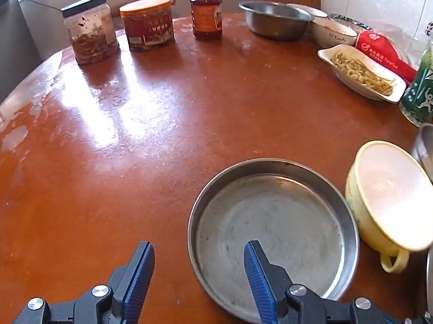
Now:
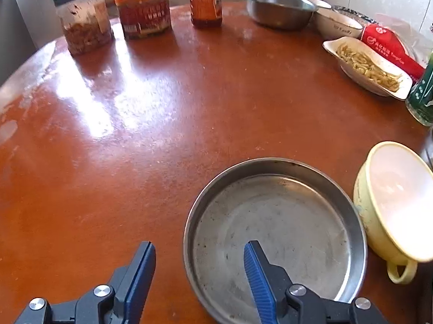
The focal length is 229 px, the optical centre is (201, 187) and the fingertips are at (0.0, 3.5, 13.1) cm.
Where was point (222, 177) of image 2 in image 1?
[221, 177]
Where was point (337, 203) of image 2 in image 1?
[330, 199]
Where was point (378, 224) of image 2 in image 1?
[369, 217]
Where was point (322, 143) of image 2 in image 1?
[316, 145]
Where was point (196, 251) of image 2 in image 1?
[199, 243]
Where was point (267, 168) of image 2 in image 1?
[264, 168]
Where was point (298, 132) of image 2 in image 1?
[294, 136]
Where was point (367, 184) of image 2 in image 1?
[357, 181]
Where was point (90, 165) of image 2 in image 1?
[99, 167]
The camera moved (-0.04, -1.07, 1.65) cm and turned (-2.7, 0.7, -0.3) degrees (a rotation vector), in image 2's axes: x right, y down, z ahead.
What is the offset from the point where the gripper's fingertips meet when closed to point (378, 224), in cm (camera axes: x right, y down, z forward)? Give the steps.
Same point in image 1: (369, 217)
Lens distortion: too large to triangulate
Depth by eye: about 12.4 cm
Right of the camera: about 12.5 cm
Down from the camera: about 2.6 cm
Offset = (right, down, depth) - fingertips = (12.5, 2.6, 12.4) - (0.0, 3.5, 13.1) = (12.5, -0.9, -0.7) cm
Between the fingers? no
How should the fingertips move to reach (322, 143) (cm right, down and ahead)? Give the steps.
Same point in image 1: (316, 145)
Lens distortion: too large to triangulate
Depth by eye: about 21.3 cm
Right of the camera: about 12.7 cm
Down from the camera: about -4.7 cm
Offset = (right, down, depth) - fingertips = (12.7, -4.7, 21.3) - (0.0, 3.5, 13.1) = (12.7, -8.2, 8.2) cm
Between the fingers? no
